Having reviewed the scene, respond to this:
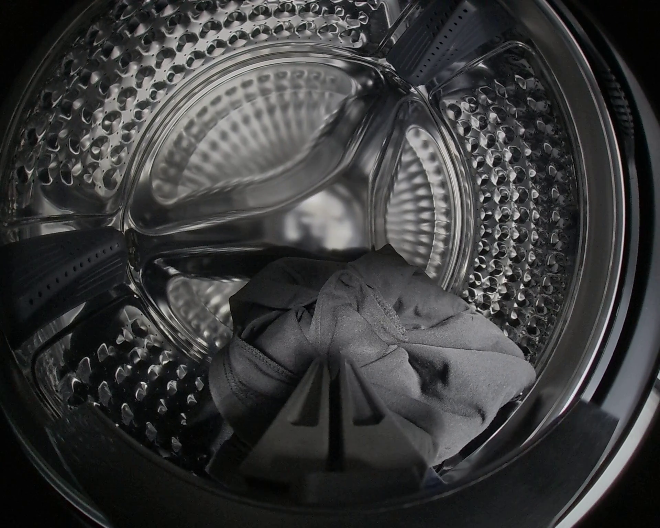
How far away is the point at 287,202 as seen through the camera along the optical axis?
16.5 cm

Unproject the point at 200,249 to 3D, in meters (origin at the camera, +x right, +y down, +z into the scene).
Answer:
(-0.139, -0.015, 0.165)

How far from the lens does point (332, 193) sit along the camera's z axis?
0.173m

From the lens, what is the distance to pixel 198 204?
0.154 metres

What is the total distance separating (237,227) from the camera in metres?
0.163

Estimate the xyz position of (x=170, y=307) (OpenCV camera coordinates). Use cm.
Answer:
(-19.1, 5.3, 16.6)

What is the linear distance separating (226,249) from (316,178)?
11.7cm

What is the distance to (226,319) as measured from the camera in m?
0.203

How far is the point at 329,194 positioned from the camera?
6.81 inches

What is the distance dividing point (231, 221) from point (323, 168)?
106mm

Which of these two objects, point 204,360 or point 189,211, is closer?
point 189,211

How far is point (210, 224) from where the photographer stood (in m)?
0.159

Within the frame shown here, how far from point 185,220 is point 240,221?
0.214 feet

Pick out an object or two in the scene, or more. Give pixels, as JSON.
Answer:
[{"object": "drum", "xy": [260, 137]}, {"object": "grey garment", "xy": [425, 344]}]

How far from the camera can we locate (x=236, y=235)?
164 mm
